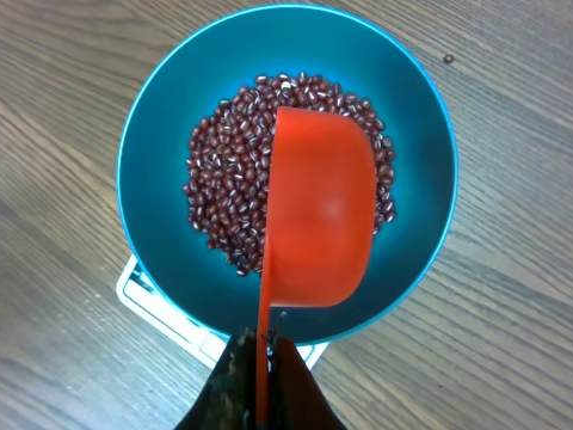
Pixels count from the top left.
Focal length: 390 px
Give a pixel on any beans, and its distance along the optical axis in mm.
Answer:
(x=221, y=192), 235 mm
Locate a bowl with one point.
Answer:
(x=149, y=143)
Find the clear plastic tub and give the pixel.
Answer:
I can't see the clear plastic tub here.
